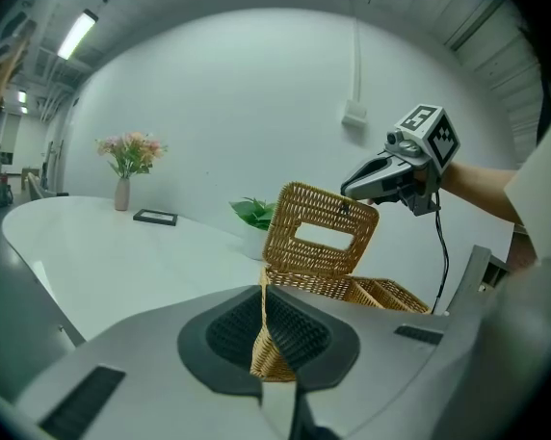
[INFO] viewer distance to the spot at pixel (x=249, y=326): 86 mm
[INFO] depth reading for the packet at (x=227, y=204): No packet visible
[INFO] pixel of the green plant: (x=253, y=212)
